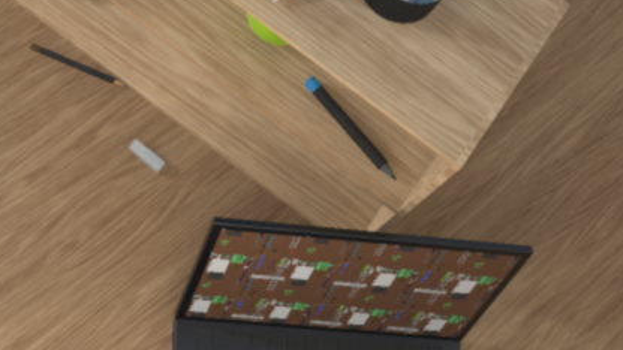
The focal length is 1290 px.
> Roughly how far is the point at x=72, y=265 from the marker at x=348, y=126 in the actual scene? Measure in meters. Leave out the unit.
0.3
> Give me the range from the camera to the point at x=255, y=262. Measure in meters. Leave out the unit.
1.2
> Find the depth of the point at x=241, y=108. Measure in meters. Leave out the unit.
1.4
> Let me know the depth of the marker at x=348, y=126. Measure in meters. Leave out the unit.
1.3
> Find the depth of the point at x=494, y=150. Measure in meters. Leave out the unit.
1.5
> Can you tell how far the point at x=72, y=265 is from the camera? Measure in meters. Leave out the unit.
1.3
